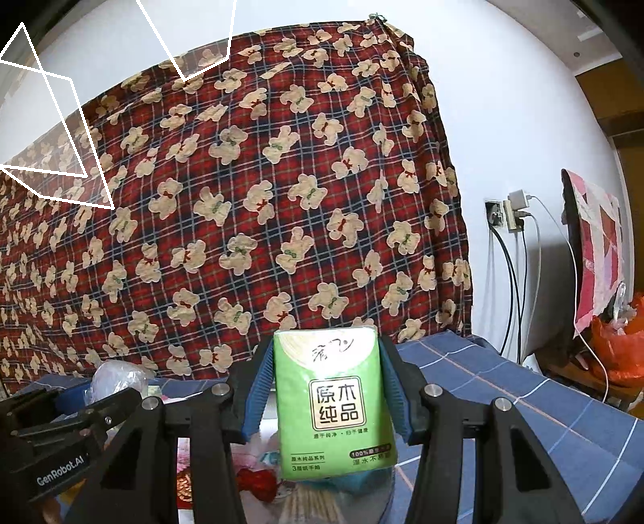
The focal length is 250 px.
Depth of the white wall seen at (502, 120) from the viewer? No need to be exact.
54 cm
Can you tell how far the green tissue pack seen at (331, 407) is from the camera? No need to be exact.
9 cm
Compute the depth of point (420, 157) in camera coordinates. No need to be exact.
48 cm
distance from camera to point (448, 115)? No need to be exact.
51 cm
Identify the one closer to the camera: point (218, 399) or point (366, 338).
point (218, 399)
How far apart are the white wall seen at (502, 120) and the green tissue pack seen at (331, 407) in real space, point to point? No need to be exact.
94 cm
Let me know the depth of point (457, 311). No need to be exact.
50 cm
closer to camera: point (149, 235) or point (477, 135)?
point (149, 235)
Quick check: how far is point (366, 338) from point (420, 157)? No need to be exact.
51 cm
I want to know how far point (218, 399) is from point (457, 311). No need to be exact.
54 cm
